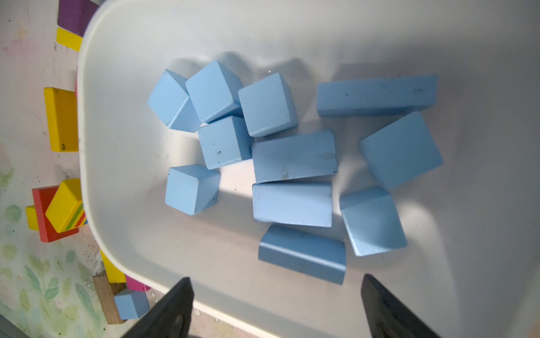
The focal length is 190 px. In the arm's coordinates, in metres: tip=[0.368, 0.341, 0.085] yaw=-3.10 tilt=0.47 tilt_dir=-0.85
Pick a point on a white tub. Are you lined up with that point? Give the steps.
White tub: at (131, 204)
Where the gripper would land: (292, 245)
Offset right in the image ≈ -0.133 m
Offset up in the image ≈ 0.021 m
Image right, in the arm's axes = (cos(yaw), sin(yaw)) = (cos(-3.10), sin(-3.10)) = (-0.999, -0.042)
Image up, in the arm's axes = (-sin(yaw), cos(yaw)) = (0.042, -0.999)
Move = offset right × image right + offset up × image up = -0.133 × (-0.999, -0.042) + 0.021 × (0.042, -0.999) = (0.134, -0.015) m
Goal = tip + move = (0.368, 0.341) + (0.134, -0.015) = (0.502, 0.326) m
Distance to move = √(0.134² + (-0.015)²) = 0.135 m
Lined up (within 0.02 m)? 0.135 ≥ 0.02, so no
